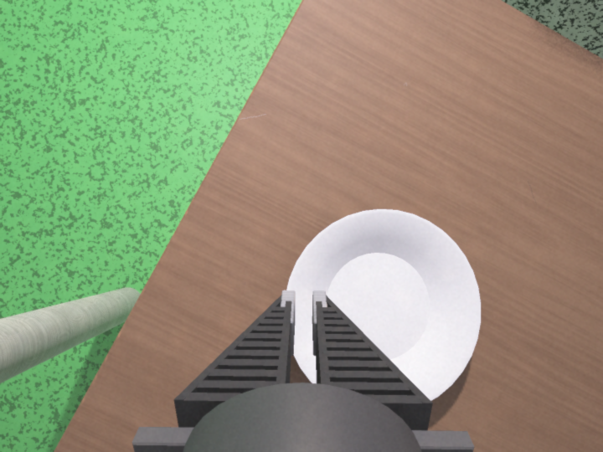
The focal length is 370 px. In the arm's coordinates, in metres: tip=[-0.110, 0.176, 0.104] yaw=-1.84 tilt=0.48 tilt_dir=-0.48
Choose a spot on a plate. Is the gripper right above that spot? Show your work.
Plate: at (393, 294)
Where the gripper would land: (291, 289)
Error right in the image ≈ 0.083 m
Error up in the image ≈ -0.006 m
Image right, in the arm's axes = (cos(yaw), sin(yaw)) = (cos(-1.84), sin(-1.84)) = (-0.266, -0.964)
Image up, in the arm's axes = (-sin(yaw), cos(yaw)) = (0.964, -0.266)
Move = error right × image right + error up × image up = 0.083 × (-0.266, -0.964) + (-0.006) × (0.964, -0.266) = (-0.028, -0.078) m
New position = tip + move = (-0.110, 0.176) + (-0.028, -0.078) = (-0.138, 0.098) m
Distance to move = √((-0.028)² + (-0.078)²) = 0.083 m
Lined up (within 0.02 m)? 0.083 ≥ 0.02, so no
